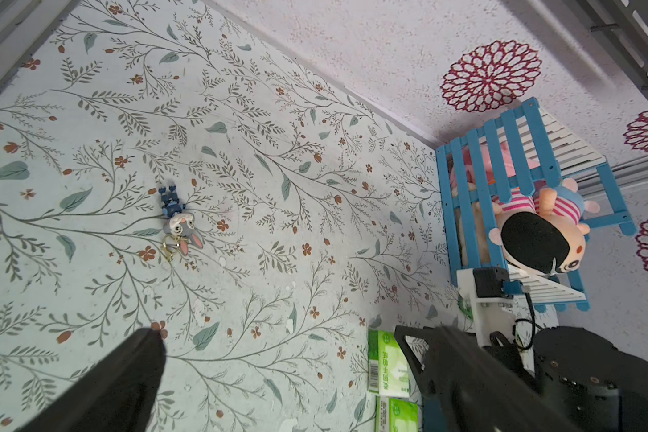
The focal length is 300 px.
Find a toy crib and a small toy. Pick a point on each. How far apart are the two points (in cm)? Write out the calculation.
Toy crib: at (541, 141), depth ≈ 52.1 cm
Small toy: at (178, 228), depth ≈ 33.4 cm
Difference in the image plane ≈ 56.4 cm
Depth difference = 52.1 - 33.4 = 18.7 cm
Distance = √(difference in the image plane² + depth difference²) = √(56.4² + 18.7²) = 59.4 cm
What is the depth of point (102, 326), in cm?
28.4
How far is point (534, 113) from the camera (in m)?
0.545
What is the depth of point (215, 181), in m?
0.404
